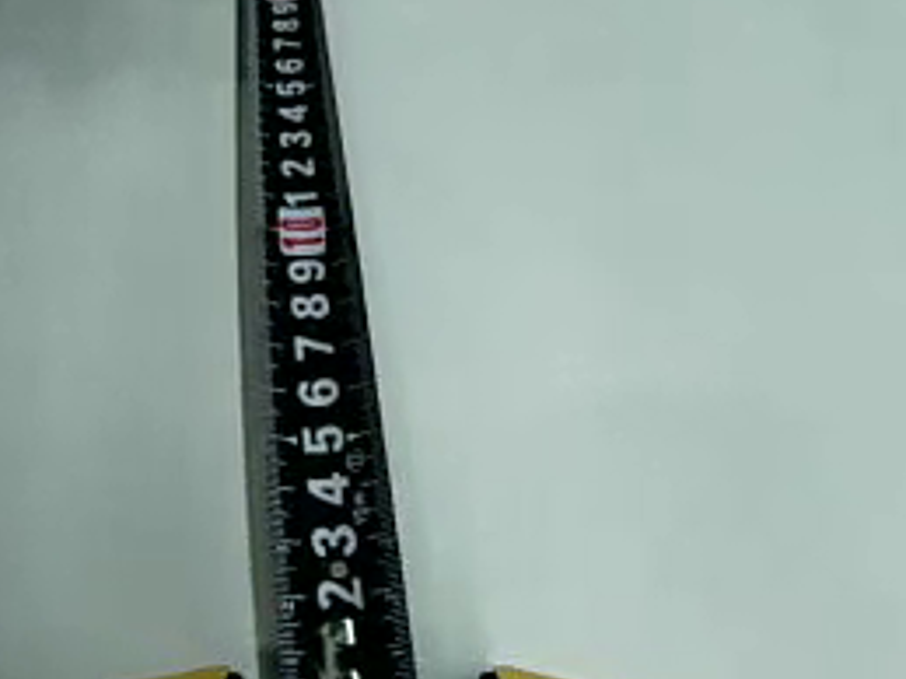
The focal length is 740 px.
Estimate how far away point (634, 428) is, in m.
0.157
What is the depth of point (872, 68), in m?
0.230
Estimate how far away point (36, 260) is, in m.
0.177
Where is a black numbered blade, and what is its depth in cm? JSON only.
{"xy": [327, 540], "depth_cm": 12.8}
